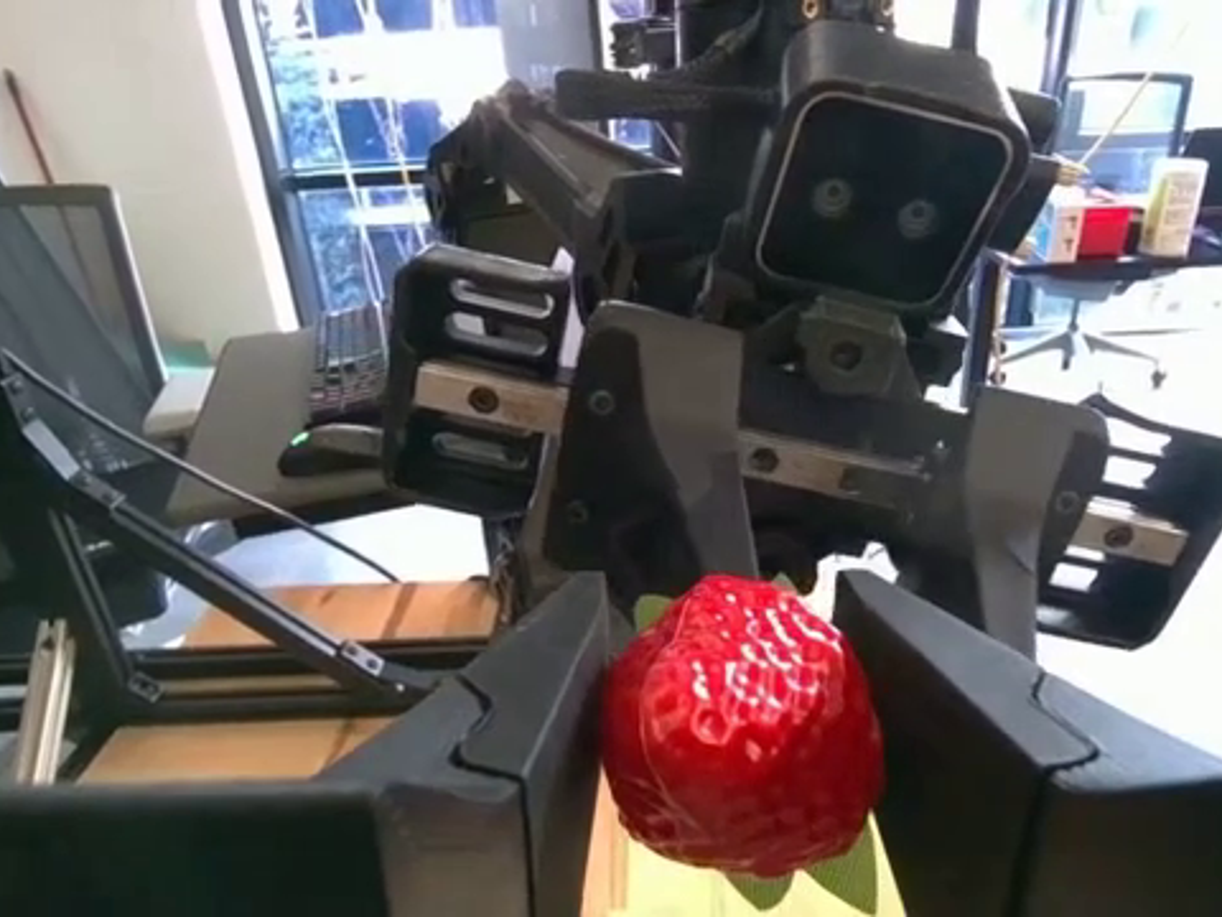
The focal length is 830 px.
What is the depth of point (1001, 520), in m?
0.144
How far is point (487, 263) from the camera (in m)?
0.176
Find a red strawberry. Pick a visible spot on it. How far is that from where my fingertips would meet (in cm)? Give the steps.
Where the fingertips would meet: at (736, 598), depth: about 10.9 cm
Red strawberry: at (737, 737), depth: about 7.9 cm
Ahead = object depth - fingertip depth = 7.9 - 10.9 = -3.0 cm
Right of the fingertips: about -0.3 cm
Down from the fingertips: about 0.8 cm
Straight-line distance = sqrt(ahead^2 + right^2 + down^2) = sqrt((-3.0)^2 + (-0.3)^2 + 0.8^2) = 3.1 cm
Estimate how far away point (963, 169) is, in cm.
16.2
